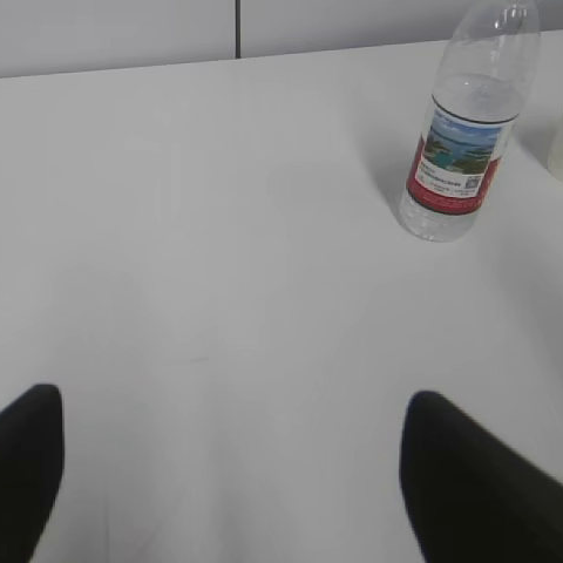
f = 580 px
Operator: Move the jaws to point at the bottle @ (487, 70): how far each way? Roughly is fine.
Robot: Move 6 in to the right and 2 in up to align with the bottle.
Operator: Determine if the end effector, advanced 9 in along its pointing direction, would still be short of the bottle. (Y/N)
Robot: Y.
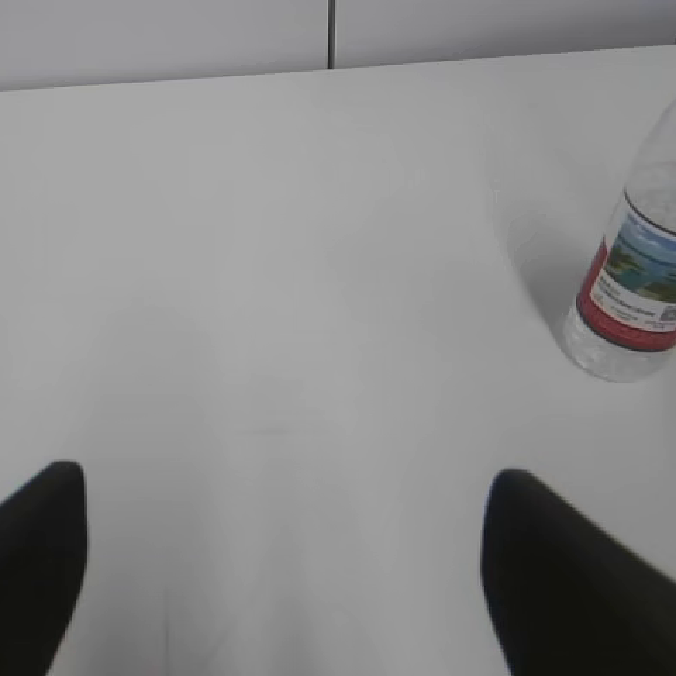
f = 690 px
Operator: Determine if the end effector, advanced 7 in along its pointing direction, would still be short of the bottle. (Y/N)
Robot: Y.
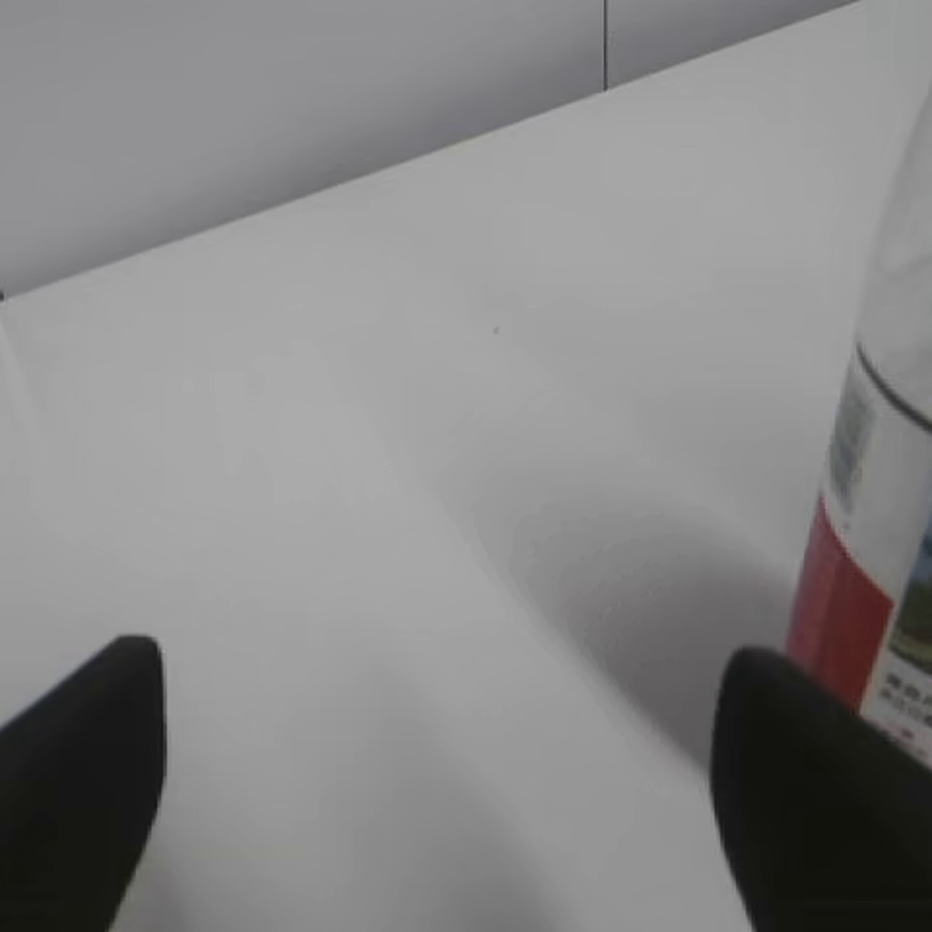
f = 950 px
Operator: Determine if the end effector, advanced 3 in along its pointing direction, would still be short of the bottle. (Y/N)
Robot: N.
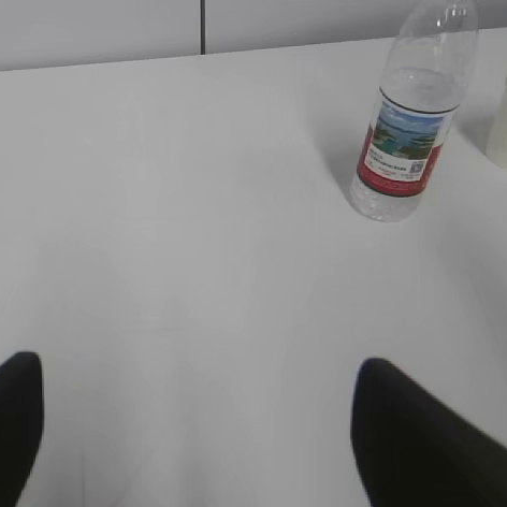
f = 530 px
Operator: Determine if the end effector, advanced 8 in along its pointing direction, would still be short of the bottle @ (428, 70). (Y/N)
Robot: Y.
